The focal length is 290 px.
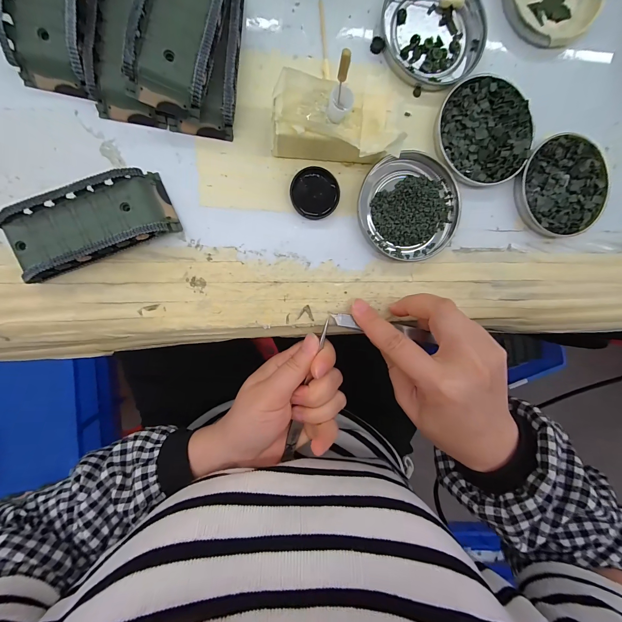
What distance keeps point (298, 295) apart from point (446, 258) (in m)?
0.123

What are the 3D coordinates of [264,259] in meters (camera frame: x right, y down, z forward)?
(-0.035, -0.039, 0.216)

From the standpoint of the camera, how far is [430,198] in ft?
0.720

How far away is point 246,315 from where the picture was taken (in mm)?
217

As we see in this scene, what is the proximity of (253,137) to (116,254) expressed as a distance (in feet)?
0.417

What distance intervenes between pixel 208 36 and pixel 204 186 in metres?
0.083

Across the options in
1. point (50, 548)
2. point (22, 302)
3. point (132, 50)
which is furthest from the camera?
point (50, 548)

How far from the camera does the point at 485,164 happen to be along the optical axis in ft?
0.747

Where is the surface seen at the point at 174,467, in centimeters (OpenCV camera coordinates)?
(-11.2, 12.8, 23.7)

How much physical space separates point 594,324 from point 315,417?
26.2 cm

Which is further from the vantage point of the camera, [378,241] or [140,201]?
[378,241]

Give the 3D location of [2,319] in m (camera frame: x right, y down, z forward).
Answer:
(-0.201, 0.005, 0.189)

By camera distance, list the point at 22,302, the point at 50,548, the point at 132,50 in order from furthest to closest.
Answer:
1. the point at 50,548
2. the point at 22,302
3. the point at 132,50

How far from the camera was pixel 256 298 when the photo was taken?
217 mm

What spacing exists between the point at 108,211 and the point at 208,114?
3.60 inches

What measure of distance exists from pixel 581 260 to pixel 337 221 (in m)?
0.217

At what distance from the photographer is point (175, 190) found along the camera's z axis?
0.203 metres

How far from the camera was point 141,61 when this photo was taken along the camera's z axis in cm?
16.9

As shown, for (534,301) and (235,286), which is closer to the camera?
(235,286)

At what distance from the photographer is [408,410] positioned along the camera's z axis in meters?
0.216

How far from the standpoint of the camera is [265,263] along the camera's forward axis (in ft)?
0.709

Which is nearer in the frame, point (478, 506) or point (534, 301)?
point (478, 506)

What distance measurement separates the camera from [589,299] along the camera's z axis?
24.8cm
